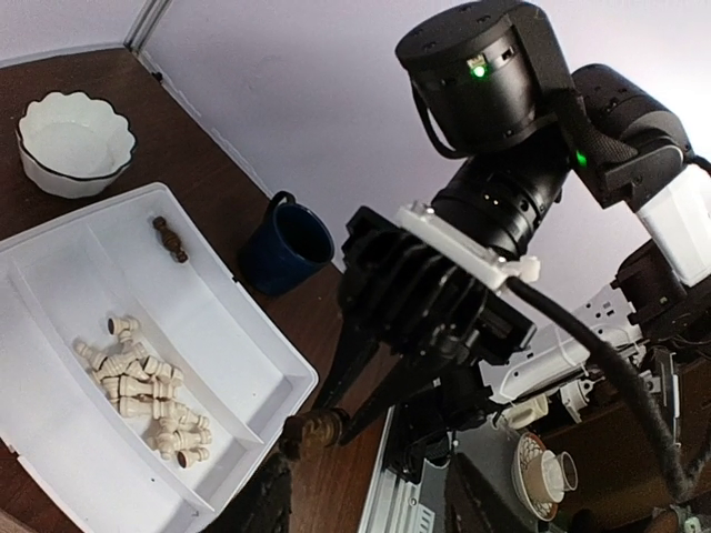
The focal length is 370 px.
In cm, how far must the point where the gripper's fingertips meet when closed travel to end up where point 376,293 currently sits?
8.4

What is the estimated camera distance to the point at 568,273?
1.938ft

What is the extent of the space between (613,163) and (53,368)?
396 mm

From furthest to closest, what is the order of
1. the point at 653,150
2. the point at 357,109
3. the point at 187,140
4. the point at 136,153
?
1. the point at 357,109
2. the point at 187,140
3. the point at 136,153
4. the point at 653,150

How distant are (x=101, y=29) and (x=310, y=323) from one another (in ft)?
1.913

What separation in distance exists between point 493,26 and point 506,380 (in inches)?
14.89

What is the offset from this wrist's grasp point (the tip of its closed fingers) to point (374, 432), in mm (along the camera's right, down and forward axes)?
(12, 150, 367)

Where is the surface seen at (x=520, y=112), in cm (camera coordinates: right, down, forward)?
(7.1, -7.5, 14.9)

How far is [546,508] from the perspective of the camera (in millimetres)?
611

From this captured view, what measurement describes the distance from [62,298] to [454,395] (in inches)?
17.26

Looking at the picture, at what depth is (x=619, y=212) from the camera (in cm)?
51.0

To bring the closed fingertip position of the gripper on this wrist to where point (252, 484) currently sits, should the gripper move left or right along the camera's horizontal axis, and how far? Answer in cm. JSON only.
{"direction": "left", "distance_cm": 2.6}

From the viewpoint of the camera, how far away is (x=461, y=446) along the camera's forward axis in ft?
1.877

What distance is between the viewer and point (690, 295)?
277 mm

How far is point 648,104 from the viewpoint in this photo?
142mm

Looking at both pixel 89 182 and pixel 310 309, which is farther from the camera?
pixel 310 309

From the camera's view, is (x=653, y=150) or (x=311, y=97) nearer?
(x=653, y=150)

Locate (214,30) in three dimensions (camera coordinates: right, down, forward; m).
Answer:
(-0.244, -0.402, 0.483)

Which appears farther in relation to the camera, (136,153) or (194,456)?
(136,153)

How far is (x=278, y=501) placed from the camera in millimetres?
77

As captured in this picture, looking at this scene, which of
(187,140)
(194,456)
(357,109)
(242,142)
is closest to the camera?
(194,456)

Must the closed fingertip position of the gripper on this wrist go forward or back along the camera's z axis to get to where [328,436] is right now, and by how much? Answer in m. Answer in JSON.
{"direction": "forward", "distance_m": 0.053}

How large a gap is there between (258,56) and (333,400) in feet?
1.778

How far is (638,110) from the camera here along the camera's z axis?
0.144 meters

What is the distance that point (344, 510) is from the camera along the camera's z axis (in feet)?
1.175

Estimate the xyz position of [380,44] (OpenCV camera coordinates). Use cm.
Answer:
(2.2, -33.1, 46.2)

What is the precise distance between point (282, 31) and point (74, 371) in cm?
52.0
